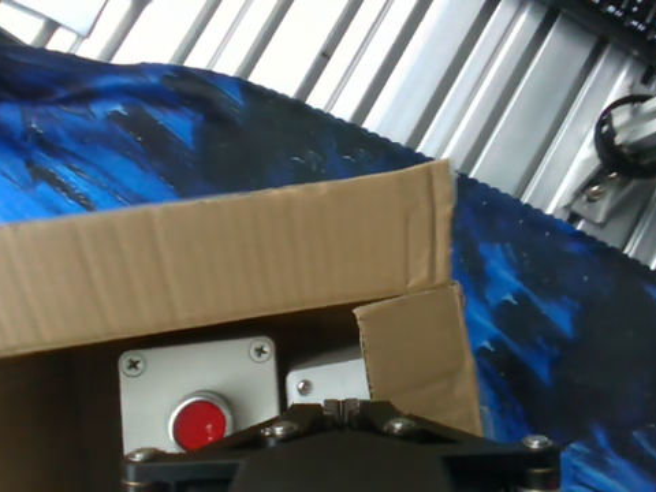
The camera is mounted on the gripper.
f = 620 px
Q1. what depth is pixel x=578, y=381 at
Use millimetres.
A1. 404 millimetres from the camera.

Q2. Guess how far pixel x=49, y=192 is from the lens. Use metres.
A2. Roughly 0.397 metres.

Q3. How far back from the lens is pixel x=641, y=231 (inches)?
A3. Somewhere near 16.3 inches.

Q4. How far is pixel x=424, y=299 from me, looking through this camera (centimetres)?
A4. It's about 25.7 centimetres away.

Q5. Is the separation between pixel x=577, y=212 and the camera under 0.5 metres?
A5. Yes.

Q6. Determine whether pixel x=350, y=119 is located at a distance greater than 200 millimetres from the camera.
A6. Yes.

